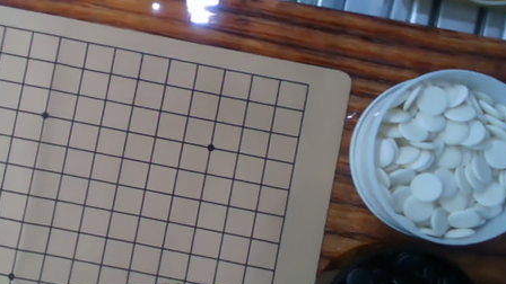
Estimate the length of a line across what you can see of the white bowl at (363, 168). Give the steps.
Real size ≈ 12.8 cm
Edges: (444, 70), (444, 243)
Apparent size = 243 - 70 = 173 px
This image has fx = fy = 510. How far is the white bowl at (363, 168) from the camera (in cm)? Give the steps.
Distance from the camera = focal length · real size / apparent size = 510 · 12.8 / 173 = 37.7 cm
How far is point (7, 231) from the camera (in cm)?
41.9
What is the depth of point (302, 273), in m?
0.418
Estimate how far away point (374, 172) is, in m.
0.369
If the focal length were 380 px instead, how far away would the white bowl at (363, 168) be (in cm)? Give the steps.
Distance from the camera = focal length · real size / apparent size = 380 · 12.8 / 173 = 28.1 cm
